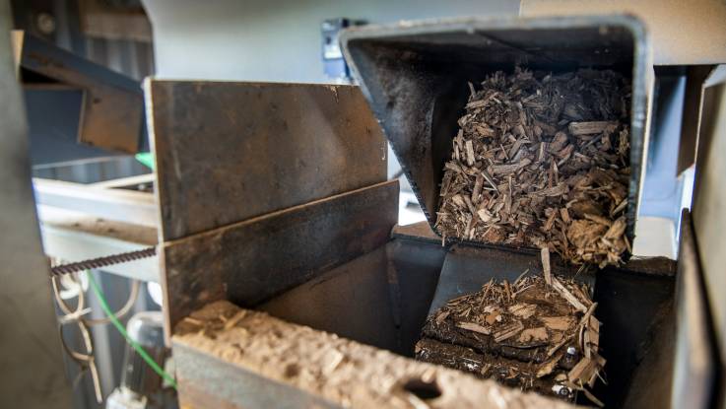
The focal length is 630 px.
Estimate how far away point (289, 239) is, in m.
0.73
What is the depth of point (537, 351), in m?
0.74
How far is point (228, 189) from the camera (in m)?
0.65
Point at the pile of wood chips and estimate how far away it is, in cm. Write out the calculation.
Position in the image: (543, 166)
Edges: (444, 238), (629, 91)
Apparent size = sqrt((629 - 444)**2 + (238 - 91)**2) = 236 px
Physical size ~ 29.7 cm
Distance = focal length * physical size / apparent size = 630 * 29.7 / 236 = 79.3 cm
